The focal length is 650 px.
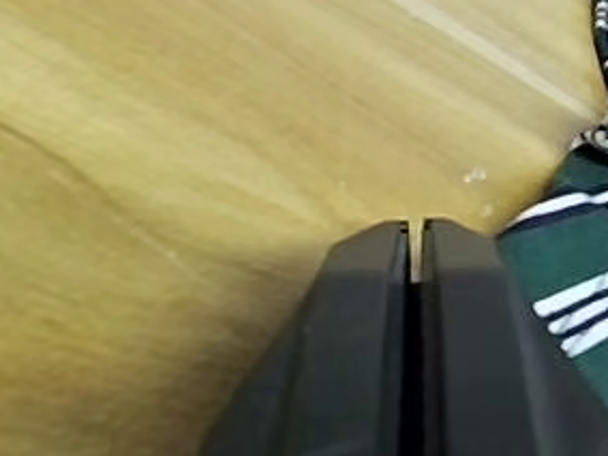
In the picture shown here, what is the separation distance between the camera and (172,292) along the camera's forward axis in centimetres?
8.6

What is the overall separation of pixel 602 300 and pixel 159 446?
6.8cm

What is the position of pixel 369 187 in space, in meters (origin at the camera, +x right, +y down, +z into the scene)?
(0.011, -0.007, 0.106)

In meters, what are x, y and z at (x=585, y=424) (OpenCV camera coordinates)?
(0.026, 0.018, 0.059)

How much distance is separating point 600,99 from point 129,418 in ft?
0.407

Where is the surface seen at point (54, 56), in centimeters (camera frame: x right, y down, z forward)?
(-3.4, -2.4, 9.4)

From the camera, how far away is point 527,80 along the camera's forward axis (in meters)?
0.137

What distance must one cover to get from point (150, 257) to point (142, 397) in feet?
0.057

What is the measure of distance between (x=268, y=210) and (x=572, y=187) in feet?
0.190

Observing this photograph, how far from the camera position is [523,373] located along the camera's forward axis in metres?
0.062

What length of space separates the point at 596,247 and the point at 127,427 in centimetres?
7.7

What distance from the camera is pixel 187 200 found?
0.303 feet

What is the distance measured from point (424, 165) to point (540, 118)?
0.037 metres

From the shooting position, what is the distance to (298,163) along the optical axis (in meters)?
0.103

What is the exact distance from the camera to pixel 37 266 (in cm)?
8.0

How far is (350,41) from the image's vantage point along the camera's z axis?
0.120m

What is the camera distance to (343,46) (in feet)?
0.388

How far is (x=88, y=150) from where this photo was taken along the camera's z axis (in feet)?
0.295
